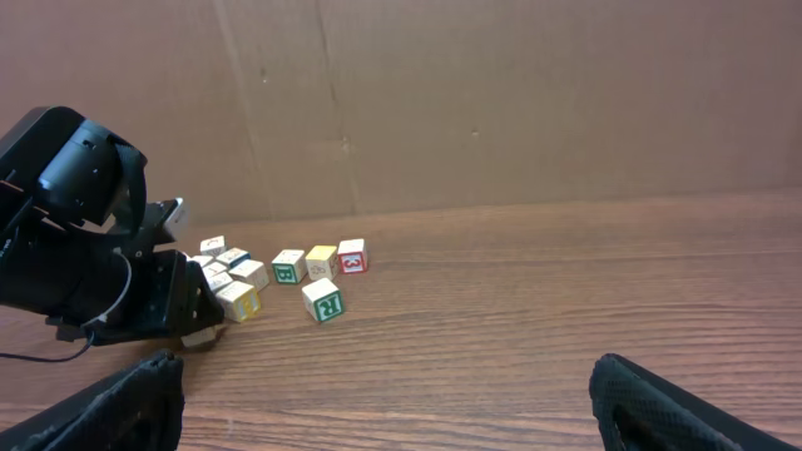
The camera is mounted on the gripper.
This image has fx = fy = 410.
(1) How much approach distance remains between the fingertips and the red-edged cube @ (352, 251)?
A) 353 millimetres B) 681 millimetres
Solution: A
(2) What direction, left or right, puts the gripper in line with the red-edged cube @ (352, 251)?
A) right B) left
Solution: B
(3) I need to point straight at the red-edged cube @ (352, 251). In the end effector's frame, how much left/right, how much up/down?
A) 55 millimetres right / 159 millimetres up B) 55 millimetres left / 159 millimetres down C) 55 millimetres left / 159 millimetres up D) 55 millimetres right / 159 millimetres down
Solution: B
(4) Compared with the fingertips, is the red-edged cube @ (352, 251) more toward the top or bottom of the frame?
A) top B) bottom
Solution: A
